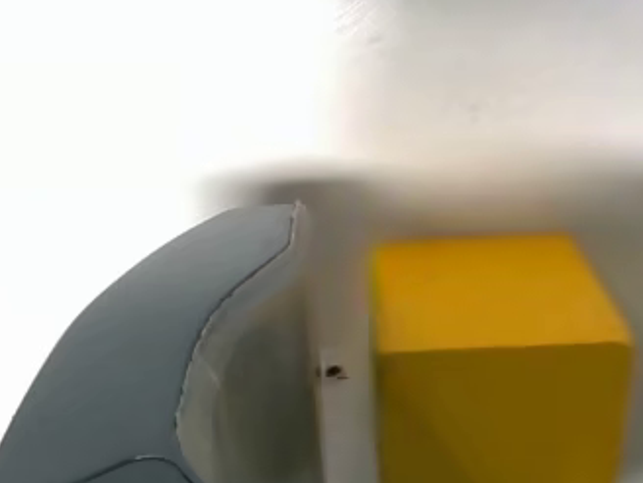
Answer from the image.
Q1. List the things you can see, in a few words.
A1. Yellow block, grey gripper part, pale surface

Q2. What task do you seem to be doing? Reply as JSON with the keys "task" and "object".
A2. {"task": "reaching for or grasping an object", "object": "block"}

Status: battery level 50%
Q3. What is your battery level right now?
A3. My battery level is 50%.

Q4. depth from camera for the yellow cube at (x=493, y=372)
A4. 4.5 inches.

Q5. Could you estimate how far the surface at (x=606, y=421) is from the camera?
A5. 4.6 inches.

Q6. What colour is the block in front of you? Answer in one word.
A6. Yellow

